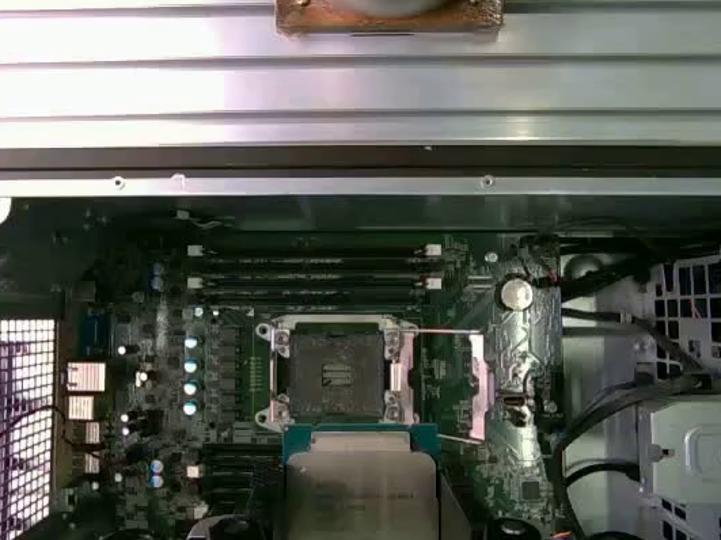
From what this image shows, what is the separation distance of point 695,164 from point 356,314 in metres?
0.20

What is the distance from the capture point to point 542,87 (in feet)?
1.25

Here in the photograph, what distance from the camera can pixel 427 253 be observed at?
0.33 metres

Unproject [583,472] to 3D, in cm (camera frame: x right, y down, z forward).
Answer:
(14.1, 12.9, 34.6)

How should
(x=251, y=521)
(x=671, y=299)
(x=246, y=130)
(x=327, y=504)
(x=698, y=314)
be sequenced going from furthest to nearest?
(x=246, y=130) > (x=671, y=299) > (x=698, y=314) > (x=327, y=504) > (x=251, y=521)

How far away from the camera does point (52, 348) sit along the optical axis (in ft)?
0.98

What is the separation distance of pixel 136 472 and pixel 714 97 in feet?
1.51

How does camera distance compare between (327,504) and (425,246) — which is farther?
(425,246)

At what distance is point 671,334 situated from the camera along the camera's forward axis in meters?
0.34

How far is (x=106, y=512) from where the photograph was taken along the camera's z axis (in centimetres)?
32.7

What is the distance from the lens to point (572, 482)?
0.35 m

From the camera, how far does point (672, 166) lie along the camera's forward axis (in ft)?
0.67

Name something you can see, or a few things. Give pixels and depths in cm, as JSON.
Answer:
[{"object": "cpu cover", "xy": [478, 392], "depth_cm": 34.4}]

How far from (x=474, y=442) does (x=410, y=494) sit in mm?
205

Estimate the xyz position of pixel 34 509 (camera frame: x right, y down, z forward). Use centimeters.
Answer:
(-17.8, 13.1, 28.1)

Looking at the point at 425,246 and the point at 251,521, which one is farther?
the point at 425,246

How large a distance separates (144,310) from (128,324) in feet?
0.05

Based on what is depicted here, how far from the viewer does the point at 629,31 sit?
15.16 inches
